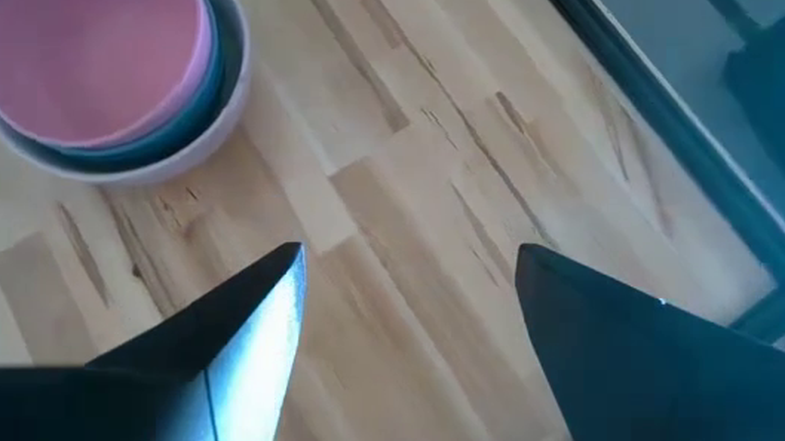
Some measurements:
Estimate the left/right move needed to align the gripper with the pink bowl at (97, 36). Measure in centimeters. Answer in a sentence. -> The left/right displacement of the pink bowl at (97, 36) relative to the tool tip is 21.5 centimeters to the left.
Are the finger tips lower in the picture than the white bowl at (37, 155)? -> Yes.
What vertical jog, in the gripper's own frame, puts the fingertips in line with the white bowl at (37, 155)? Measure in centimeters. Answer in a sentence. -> For the arm to point straight at the white bowl at (37, 155), its up/down shift in the gripper's frame is 3.6 centimeters down.
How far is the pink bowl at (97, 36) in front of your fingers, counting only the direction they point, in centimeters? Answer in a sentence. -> Looking down the gripper's axis, the fingertips are behind the pink bowl at (97, 36) by 27.6 centimeters.
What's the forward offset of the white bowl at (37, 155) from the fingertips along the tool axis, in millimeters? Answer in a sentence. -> In the pointing direction, the distance still to close between the jaws and the white bowl at (37, 155) is 207 millimeters.
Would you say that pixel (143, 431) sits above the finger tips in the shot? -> No.
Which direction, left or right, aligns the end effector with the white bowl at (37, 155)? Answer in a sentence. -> Aligning the TCP with the white bowl at (37, 155) requires a shift to the left.
